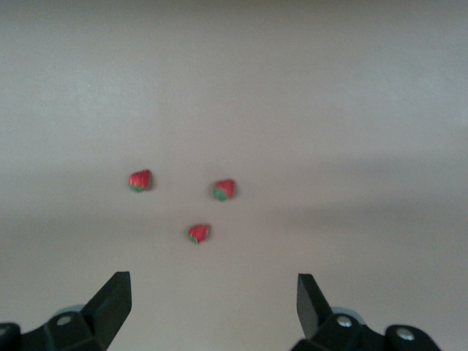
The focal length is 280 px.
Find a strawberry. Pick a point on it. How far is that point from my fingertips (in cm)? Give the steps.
Where the fingertips would meet: at (217, 279), depth ≈ 16.4 cm
Strawberry: at (224, 188), depth ≈ 44.5 cm
Forward = object depth - fingertip depth = 44.5 - 16.4 = 28.1 cm
Right of the fingertips ≈ -0.6 cm
Down from the fingertips ≈ -4.1 cm
Total distance = sqrt(forward^2 + right^2 + down^2) = sqrt(28.1^2 + (-0.6)^2 + (-4.1)^2) = 28.4 cm
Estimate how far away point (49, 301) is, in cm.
52.0
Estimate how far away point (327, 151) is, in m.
0.46
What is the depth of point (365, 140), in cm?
45.0
